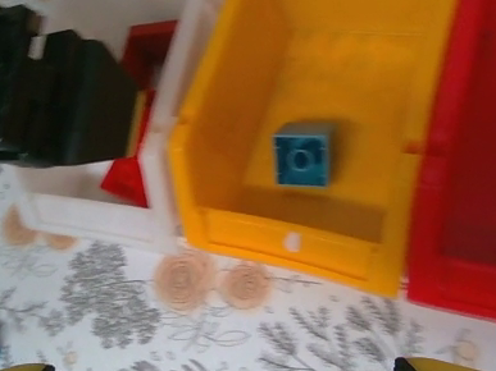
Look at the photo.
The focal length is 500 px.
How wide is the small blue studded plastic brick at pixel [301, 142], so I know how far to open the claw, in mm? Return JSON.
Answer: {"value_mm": 31}
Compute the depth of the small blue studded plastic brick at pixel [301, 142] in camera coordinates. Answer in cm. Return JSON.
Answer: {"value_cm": 28.7}
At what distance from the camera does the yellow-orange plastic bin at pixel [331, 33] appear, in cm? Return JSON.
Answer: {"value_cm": 33.3}
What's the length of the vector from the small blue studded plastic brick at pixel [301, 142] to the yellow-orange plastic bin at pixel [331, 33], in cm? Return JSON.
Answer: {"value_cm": 9.4}
